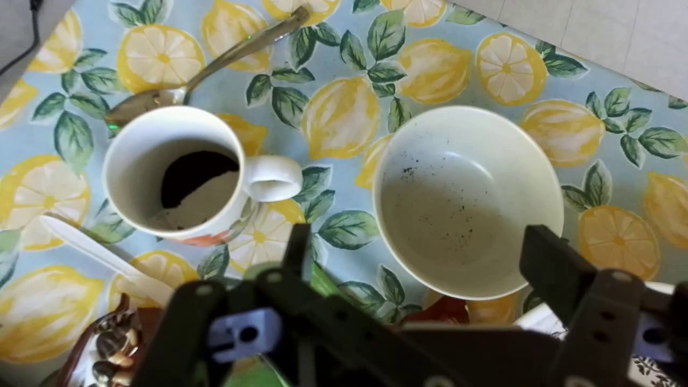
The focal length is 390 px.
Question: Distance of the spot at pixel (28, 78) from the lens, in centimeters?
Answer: In camera coordinates, the spot at pixel (28, 78) has a depth of 34.1 centimeters.

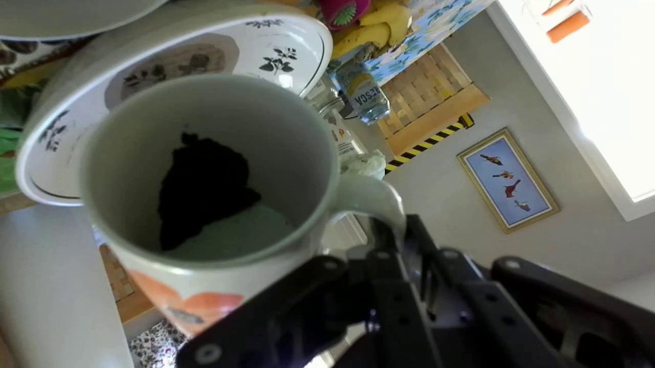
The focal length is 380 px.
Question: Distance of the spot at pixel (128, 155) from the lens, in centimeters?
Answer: In camera coordinates, the spot at pixel (128, 155) has a depth of 14.8 centimeters.

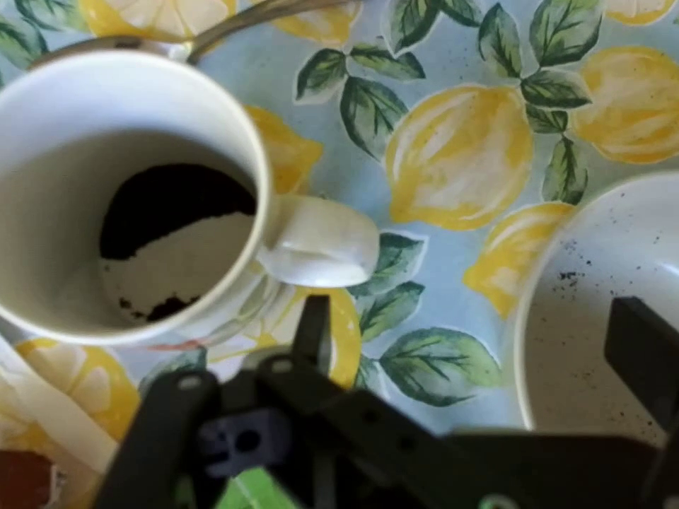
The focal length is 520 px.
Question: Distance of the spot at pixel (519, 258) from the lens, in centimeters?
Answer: In camera coordinates, the spot at pixel (519, 258) has a depth of 24.5 centimeters.

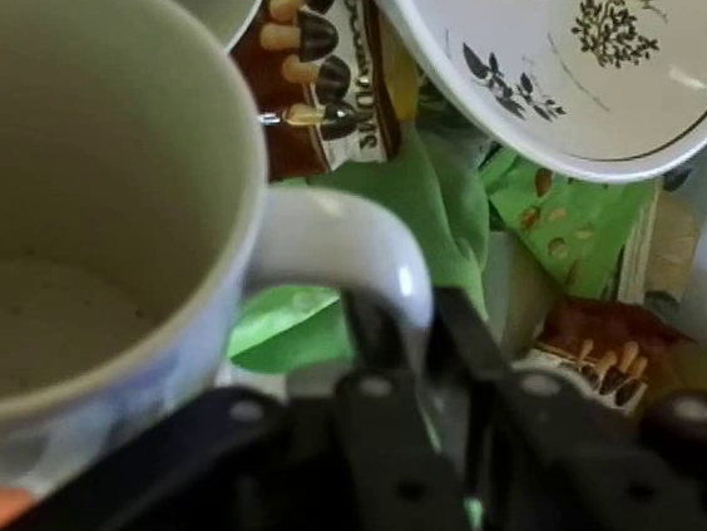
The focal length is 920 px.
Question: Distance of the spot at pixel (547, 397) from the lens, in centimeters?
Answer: In camera coordinates, the spot at pixel (547, 397) has a depth of 12.8 centimeters.

